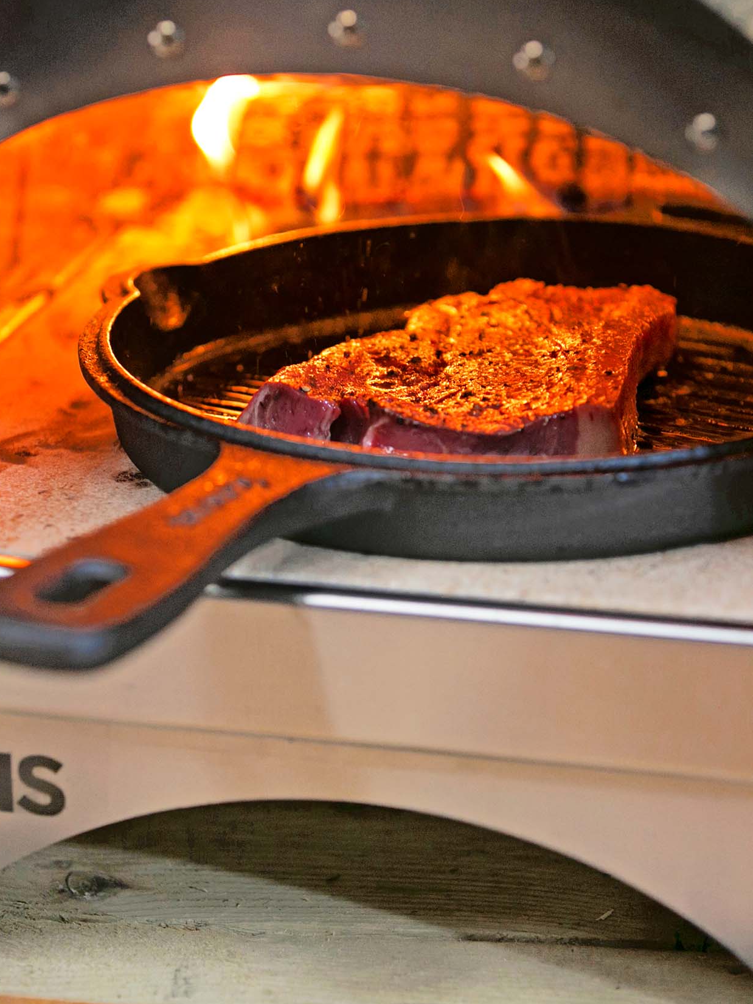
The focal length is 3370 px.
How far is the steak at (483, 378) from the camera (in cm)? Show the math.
Edge pixels: (239, 419), (672, 299)
True size: about 18.5 cm
Apparent size = sqrt((672 - 239)^2 + (419 - 299)^2) = 449 px
Depth = focal length * true size / apparent size = 3370 * 18.5 / 449 = 138.9 cm
